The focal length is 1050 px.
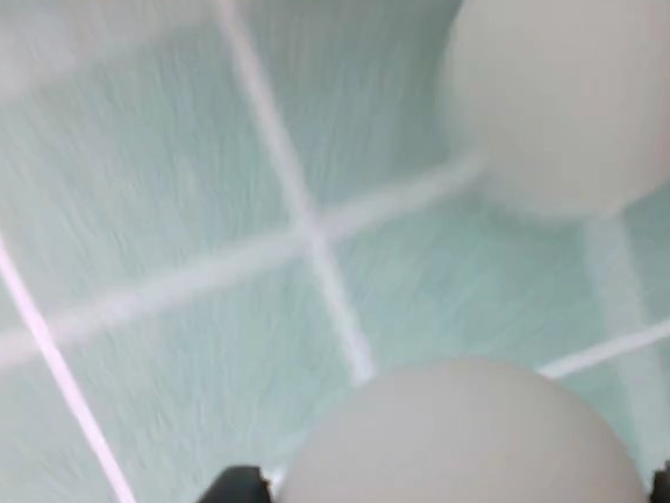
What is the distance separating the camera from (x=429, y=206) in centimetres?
17.4

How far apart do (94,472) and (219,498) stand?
0.288ft

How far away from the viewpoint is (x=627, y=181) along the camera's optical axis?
0.173m

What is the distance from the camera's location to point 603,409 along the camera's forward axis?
0.188 meters

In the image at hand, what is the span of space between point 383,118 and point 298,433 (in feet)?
0.194

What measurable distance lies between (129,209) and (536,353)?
0.074m

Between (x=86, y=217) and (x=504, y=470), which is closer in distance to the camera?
(x=504, y=470)

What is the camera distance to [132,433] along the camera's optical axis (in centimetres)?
18.7

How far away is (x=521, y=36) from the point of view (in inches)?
6.44

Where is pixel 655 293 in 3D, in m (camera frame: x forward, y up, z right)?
(0.181, -0.007, 0.056)

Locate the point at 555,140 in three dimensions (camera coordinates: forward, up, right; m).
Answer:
(0.170, 0.018, 0.036)

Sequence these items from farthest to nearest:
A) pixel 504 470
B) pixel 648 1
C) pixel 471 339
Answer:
pixel 471 339 > pixel 648 1 > pixel 504 470

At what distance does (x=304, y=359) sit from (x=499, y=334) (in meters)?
0.035

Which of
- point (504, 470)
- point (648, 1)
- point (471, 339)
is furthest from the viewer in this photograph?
point (471, 339)

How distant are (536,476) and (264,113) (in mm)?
85

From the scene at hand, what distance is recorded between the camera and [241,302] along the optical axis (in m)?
0.179

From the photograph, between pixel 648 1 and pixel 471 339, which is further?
pixel 471 339

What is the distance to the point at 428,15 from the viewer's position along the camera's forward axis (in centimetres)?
16.2

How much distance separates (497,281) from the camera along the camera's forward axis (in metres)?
0.179

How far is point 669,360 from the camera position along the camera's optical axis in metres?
0.186

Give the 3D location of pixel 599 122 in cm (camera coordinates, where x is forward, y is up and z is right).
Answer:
(16.9, 2.1, 4.3)

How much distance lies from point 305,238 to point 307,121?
20 mm

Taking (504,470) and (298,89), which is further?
(298,89)
